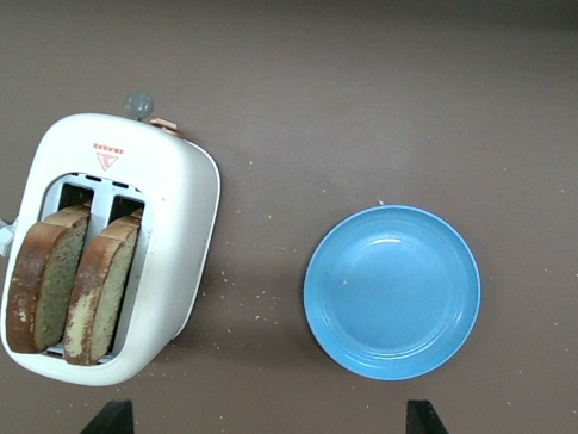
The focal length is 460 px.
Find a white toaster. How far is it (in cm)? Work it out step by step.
Location: (120, 165)
Endpoints: (61, 379), (126, 118)
Apparent span = sqrt((126 - 61)**2 + (379 - 118)**2) = 269 px
Real span ~ 21.7 cm
Depth = focal length * real span / apparent span = 460 * 21.7 / 269 = 37.1 cm
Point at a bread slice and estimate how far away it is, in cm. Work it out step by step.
Location: (54, 241)
Endpoints: (25, 351), (59, 211)
Apparent span = sqrt((59 - 25)**2 + (351 - 211)**2) = 144 px
Real span ~ 10.2 cm
Depth = focal length * real span / apparent span = 460 * 10.2 / 144 = 32.6 cm
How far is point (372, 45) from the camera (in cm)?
52.1
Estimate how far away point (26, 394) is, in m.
0.536
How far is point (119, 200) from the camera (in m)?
0.379
